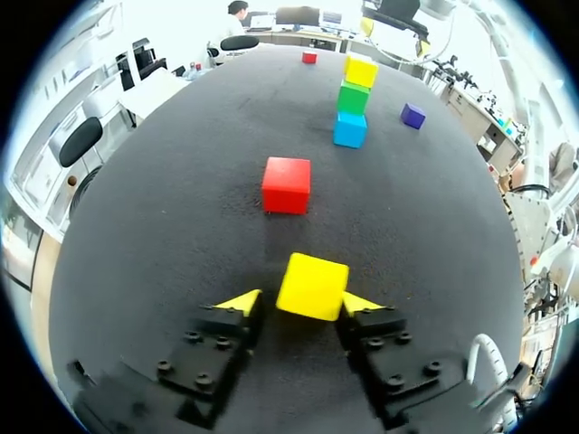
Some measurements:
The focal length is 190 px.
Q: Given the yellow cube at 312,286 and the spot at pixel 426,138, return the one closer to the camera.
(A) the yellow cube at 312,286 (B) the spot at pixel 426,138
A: (A)
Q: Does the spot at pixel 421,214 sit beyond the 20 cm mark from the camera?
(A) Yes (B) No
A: (B)
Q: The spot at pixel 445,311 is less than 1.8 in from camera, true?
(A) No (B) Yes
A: (A)
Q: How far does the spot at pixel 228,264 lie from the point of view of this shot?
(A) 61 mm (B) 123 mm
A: (B)
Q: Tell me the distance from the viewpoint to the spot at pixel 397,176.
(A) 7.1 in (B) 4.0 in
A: (A)
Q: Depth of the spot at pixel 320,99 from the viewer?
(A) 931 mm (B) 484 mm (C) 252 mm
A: (C)
